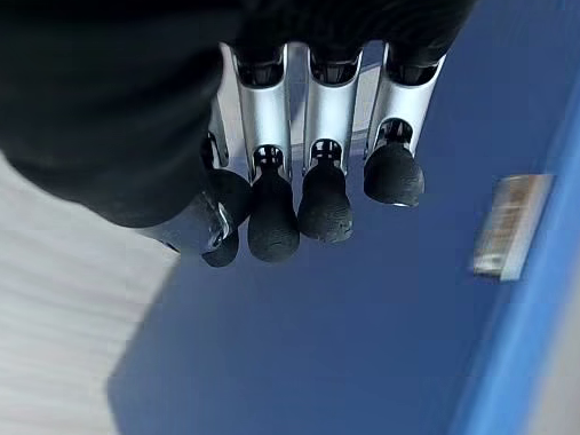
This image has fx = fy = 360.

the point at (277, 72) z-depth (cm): 11.7
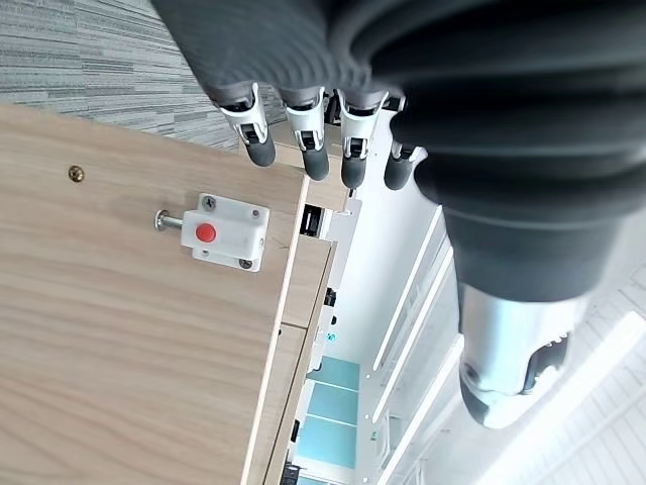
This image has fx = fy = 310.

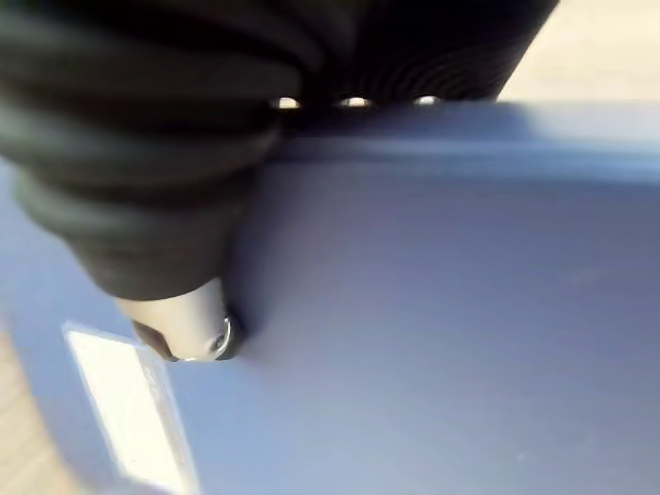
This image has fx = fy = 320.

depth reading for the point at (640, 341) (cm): 6.0
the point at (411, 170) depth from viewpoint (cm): 6.4
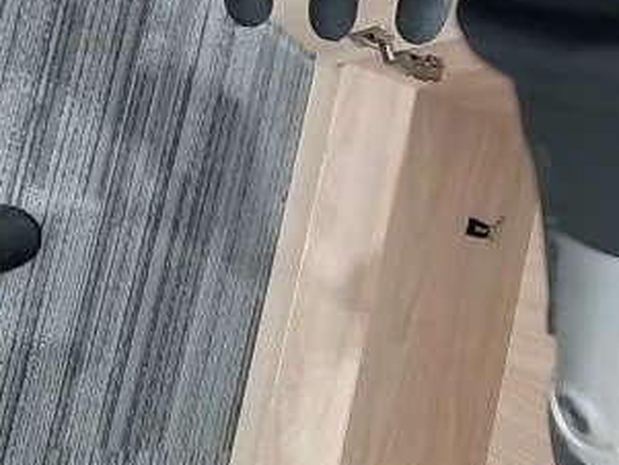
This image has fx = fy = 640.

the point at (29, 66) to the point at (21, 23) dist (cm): 4.0
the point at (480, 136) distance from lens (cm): 80.4
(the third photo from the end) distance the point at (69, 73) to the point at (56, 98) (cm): 9.0
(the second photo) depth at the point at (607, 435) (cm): 166.1
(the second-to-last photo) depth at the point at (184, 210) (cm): 6.1
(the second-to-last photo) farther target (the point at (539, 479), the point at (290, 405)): point at (290, 405)
